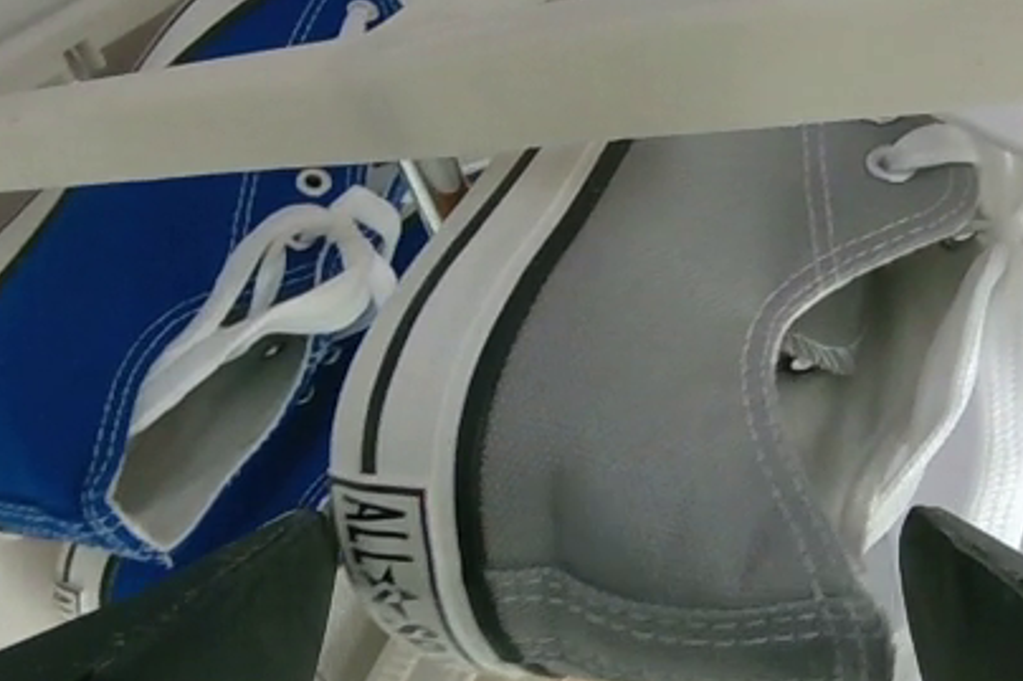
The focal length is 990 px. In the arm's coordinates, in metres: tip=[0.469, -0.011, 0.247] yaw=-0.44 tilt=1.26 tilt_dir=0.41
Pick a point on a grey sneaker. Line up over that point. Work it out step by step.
Grey sneaker: at (672, 373)
Where the gripper would land: (22, 468)
Error right in the picture ≈ -0.004 m
Error up in the picture ≈ 0.023 m
Picture right, in the arm's axes = (cos(yaw), sin(yaw)) = (cos(-0.44), sin(-0.44)) = (0.905, -0.426)
Picture up, in the arm's axes = (-sin(yaw), cos(yaw)) = (0.426, 0.905)
Move = error right × picture right + error up × picture up = -0.004 × (0.905, -0.426) + 0.023 × (0.426, 0.905) = (0.006, 0.023) m
Goal = tip + move = (0.469, -0.011) + (0.006, 0.023) = (0.475, 0.012) m
Length of the move = √(0.006² + 0.023²) = 0.024 m
Lined up already (within 0.02 m)? 0.024 ≥ 0.02, so no
